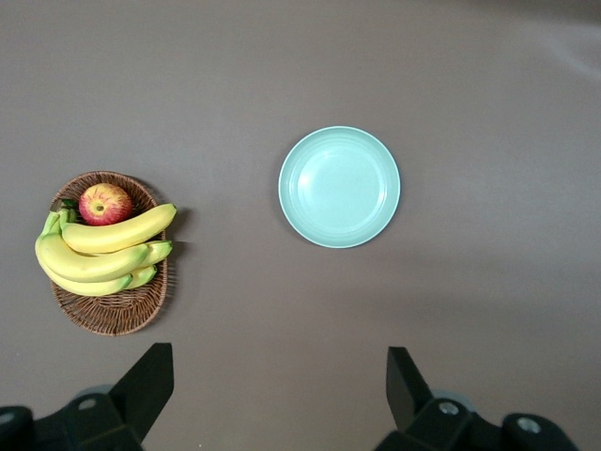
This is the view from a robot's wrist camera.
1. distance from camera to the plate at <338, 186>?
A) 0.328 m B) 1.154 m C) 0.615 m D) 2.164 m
C
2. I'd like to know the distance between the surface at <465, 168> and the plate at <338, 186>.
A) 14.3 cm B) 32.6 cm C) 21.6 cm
C
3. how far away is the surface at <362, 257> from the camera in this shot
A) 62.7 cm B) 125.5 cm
A
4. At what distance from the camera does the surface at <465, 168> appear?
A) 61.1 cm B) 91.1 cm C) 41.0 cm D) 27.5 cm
A
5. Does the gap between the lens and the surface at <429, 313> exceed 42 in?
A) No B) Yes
A
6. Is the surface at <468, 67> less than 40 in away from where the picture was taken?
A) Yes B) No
A
